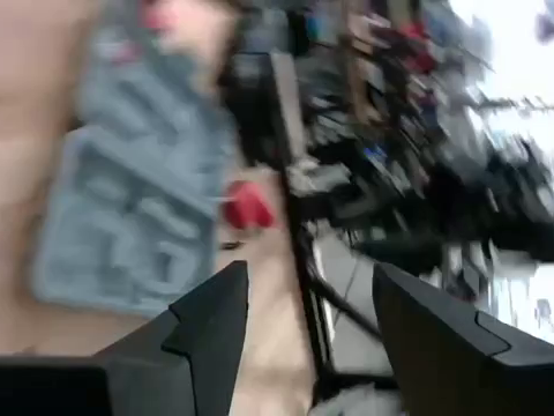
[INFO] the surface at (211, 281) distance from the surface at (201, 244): 32.2 cm
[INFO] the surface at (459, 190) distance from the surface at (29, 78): 35.5 cm
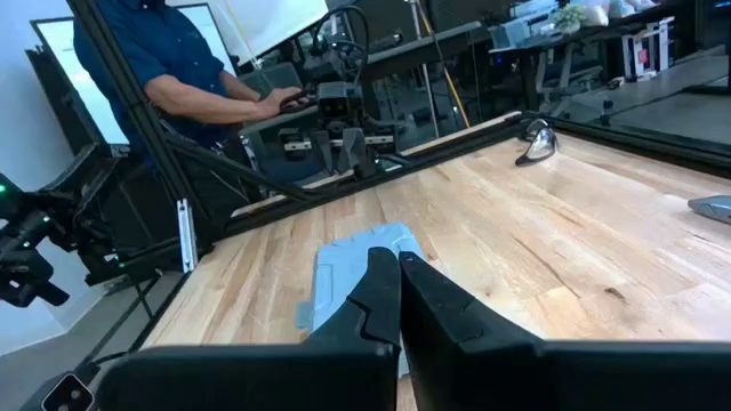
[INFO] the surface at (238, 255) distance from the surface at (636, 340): 58.0 cm
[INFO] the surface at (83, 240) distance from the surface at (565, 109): 334.3 cm
